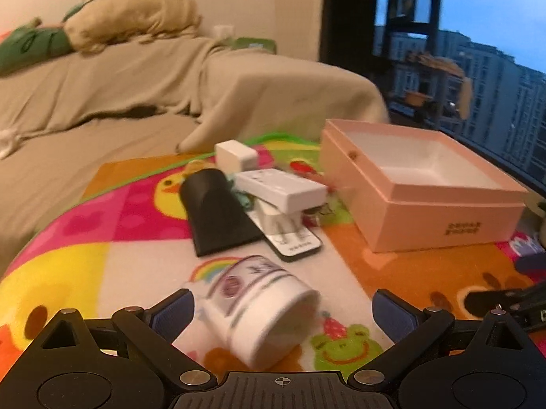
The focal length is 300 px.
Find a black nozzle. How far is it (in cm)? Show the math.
Pixel: (217, 212)
Edges: (186, 217), (241, 201)
Size in pixels = √((241 − 186)² + (217 − 201)²) = 57 px
Real size ≈ 4.9 cm
Distance from the camera = focal length × real size ÷ size in pixels = 300 × 4.9 ÷ 57 = 25.8 cm
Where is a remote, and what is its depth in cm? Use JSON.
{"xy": [292, 242], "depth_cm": 24.5}
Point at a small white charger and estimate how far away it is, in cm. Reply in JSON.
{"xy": [234, 154], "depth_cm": 30.7}
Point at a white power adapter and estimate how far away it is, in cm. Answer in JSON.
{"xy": [281, 192], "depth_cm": 23.4}
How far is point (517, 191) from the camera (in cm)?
24.4
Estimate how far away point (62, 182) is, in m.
0.472
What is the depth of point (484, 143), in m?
1.979
